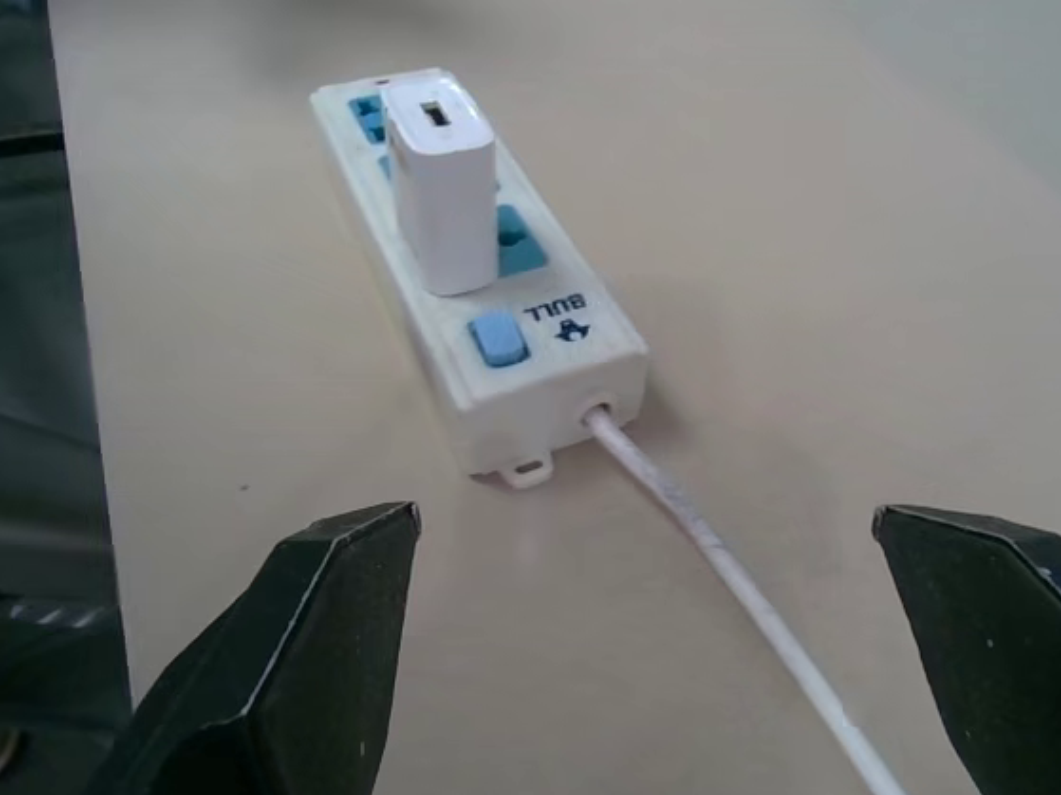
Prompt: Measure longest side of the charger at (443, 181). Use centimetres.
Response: Around 6.0 centimetres long.

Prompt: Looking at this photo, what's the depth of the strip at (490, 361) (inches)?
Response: Estimated at 7.8 inches.

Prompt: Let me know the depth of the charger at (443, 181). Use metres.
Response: Depth: 0.188 metres.

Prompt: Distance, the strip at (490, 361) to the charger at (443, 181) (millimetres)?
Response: About 47 millimetres apart.

